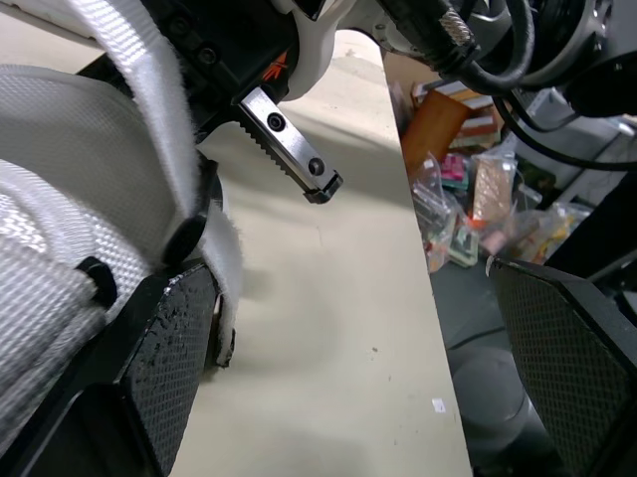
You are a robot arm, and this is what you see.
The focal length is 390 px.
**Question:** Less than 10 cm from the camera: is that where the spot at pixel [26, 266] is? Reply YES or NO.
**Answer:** YES.

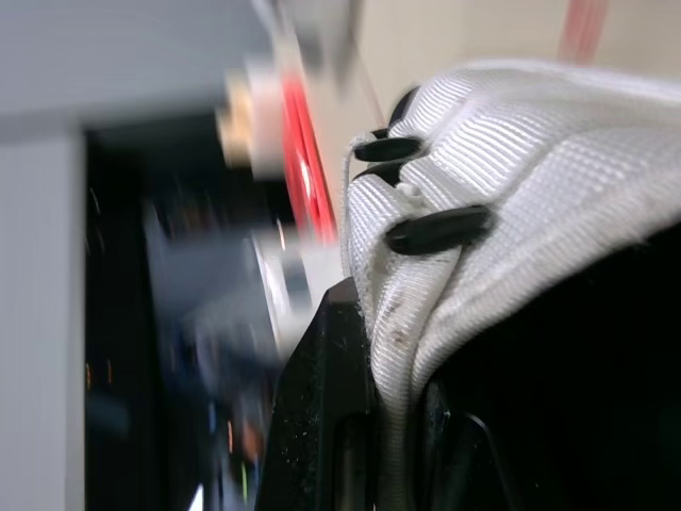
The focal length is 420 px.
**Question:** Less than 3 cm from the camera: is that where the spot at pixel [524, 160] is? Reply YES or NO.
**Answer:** NO.

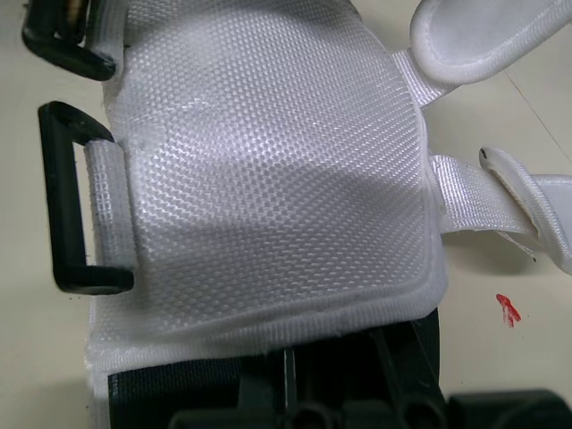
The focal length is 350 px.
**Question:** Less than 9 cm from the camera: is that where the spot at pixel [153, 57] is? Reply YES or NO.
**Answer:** YES.

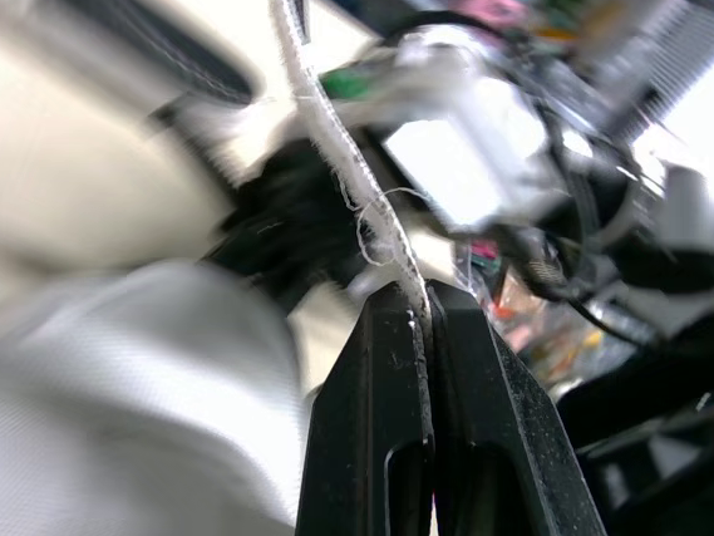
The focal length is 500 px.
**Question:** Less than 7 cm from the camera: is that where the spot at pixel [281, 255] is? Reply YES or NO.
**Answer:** NO.

